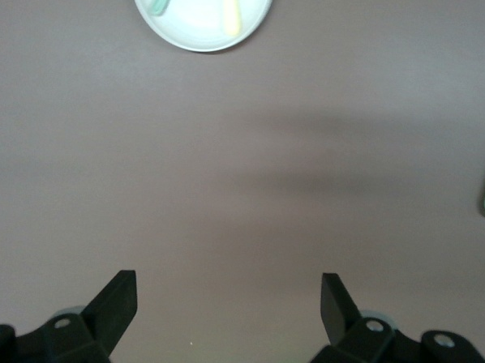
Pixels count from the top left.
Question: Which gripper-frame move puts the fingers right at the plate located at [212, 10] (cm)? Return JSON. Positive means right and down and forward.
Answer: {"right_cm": -4.5, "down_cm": -27.6, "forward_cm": 32.9}

